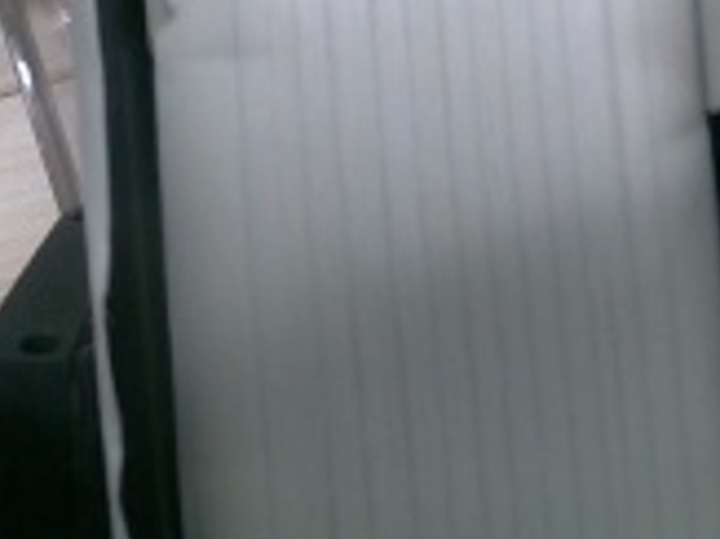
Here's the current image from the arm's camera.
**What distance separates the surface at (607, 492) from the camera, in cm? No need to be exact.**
7 cm.

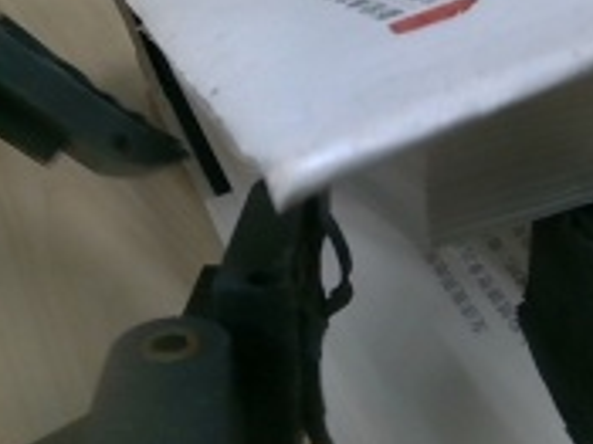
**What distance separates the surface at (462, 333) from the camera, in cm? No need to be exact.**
14 cm.

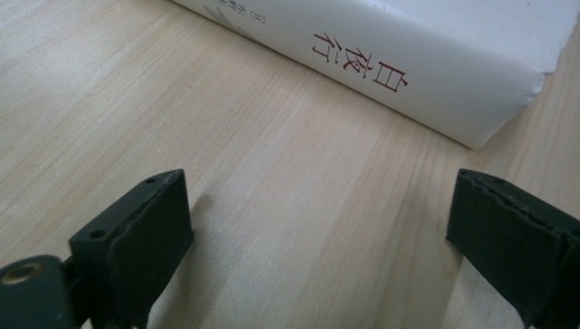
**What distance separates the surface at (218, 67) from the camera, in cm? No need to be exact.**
13 cm.

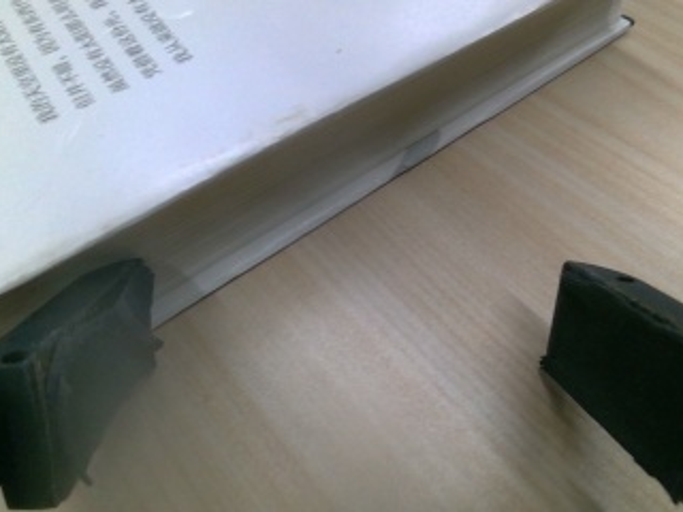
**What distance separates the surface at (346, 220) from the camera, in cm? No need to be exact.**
12 cm.

